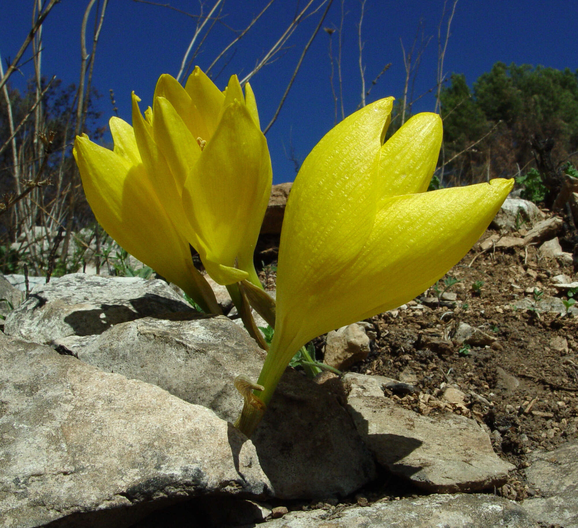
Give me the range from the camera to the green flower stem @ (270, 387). About 23.1 cm.
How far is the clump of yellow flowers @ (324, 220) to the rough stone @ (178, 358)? About 7.3 cm.
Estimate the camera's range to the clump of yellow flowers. About 21.2 cm.
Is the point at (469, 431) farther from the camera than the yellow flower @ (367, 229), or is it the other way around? The point at (469, 431).
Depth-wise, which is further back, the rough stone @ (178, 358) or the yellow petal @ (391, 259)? The rough stone.
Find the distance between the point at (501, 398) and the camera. About 31.5 cm.
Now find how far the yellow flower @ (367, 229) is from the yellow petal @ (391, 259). About 1.0 cm.
